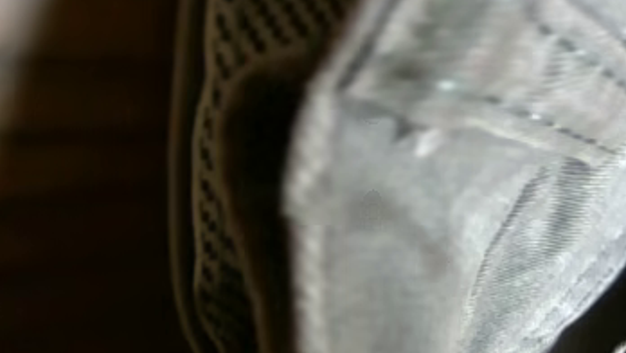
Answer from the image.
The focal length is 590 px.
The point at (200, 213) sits 65 millimeters from the camera.
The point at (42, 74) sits 51 millimeters from the camera.
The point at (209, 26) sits 57 millimeters from the camera.
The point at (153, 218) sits 64 millimeters from the camera.
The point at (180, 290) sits 69 millimeters from the camera.
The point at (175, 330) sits 72 millimeters from the camera.
